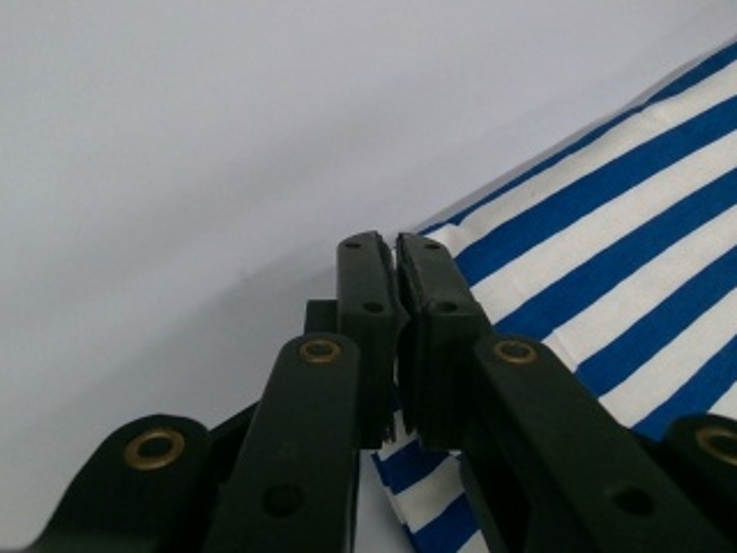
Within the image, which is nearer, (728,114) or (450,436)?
(450,436)

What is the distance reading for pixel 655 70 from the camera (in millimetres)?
170

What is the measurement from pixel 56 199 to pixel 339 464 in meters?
0.12

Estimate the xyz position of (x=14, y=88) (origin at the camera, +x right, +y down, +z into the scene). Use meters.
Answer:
(-0.102, -0.054, 0.140)

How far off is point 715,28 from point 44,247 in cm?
22.8

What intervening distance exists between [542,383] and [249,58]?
13.2cm

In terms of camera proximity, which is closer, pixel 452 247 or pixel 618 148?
pixel 452 247

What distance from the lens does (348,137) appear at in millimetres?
148

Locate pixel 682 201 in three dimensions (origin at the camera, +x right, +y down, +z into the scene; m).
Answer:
(0.090, -0.021, 0.145)

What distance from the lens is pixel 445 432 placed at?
85 mm

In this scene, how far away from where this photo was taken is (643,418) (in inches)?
4.85

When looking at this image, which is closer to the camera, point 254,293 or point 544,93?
point 254,293

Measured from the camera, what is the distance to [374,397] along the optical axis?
8.3 cm

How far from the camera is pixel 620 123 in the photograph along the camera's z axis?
154 millimetres

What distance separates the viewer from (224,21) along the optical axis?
0.511ft

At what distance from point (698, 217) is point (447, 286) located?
0.10 meters

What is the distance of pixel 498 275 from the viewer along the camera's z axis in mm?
122

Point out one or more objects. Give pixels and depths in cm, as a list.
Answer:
- striped garment (673, 231): 14.2 cm
